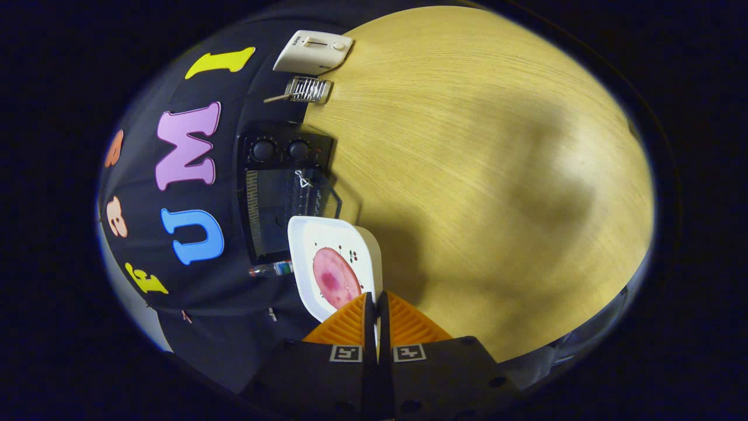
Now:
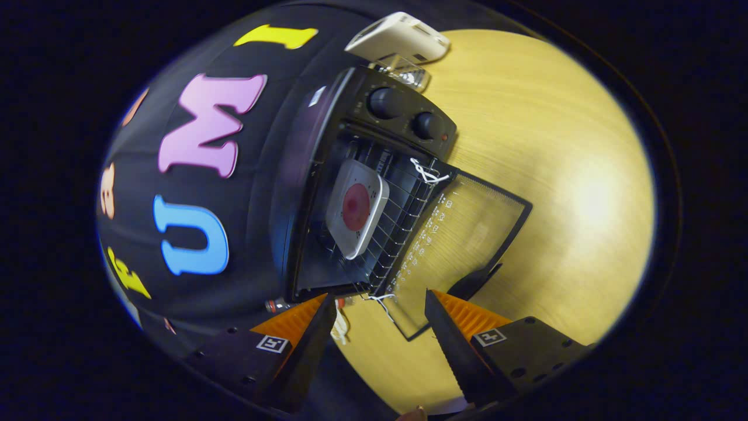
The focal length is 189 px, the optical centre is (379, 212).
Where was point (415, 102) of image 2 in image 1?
[284, 139]
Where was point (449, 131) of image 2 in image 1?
[321, 144]
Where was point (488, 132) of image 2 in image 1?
[349, 141]
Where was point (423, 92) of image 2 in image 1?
[326, 101]
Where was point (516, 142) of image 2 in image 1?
[365, 148]
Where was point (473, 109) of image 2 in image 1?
[346, 119]
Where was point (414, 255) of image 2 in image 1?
hidden
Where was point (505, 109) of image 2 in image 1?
[365, 115]
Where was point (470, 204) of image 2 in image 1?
[336, 199]
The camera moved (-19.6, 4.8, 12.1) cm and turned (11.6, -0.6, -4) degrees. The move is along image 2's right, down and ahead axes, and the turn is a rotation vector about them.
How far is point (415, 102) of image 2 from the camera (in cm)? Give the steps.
In image 1: (284, 139)
Lens distortion: too large to triangulate
Depth by eye ≈ 18.2 cm
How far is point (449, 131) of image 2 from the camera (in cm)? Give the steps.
In image 1: (321, 144)
Lens distortion: too large to triangulate
Depth by eye ≈ 23.5 cm
